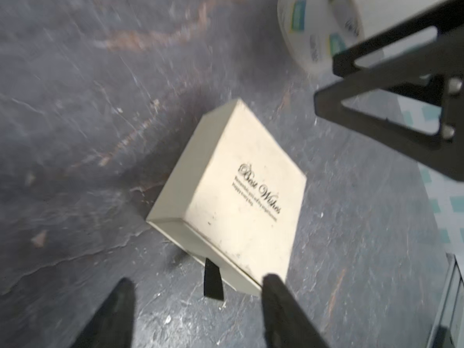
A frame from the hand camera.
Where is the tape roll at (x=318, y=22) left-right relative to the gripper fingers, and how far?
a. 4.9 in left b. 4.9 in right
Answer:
b. 4.9 in right
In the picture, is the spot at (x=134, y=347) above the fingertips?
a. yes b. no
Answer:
b. no
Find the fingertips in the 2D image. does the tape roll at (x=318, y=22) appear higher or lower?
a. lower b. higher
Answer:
b. higher
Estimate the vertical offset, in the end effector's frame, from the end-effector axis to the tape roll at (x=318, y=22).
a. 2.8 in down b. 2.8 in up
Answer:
b. 2.8 in up
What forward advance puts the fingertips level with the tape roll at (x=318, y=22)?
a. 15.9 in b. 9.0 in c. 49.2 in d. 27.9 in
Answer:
b. 9.0 in
